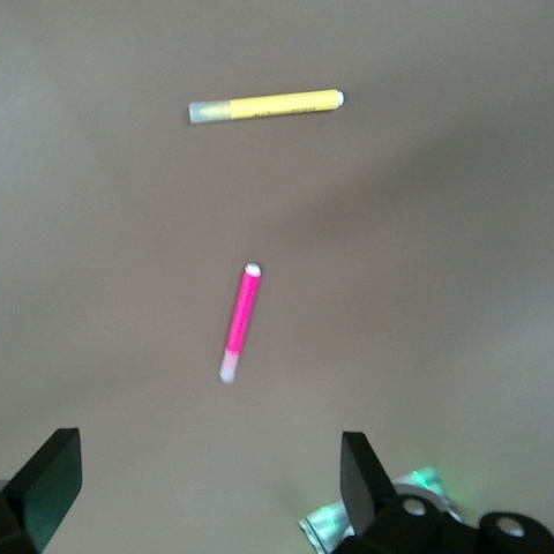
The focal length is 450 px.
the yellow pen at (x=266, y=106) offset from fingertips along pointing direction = 9.5 inches
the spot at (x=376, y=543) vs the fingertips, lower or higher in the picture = Lower
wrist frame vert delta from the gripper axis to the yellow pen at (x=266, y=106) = Up by 7.1 inches
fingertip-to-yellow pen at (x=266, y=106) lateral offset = Right by 1.2 inches
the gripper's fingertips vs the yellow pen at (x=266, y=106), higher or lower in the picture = Lower
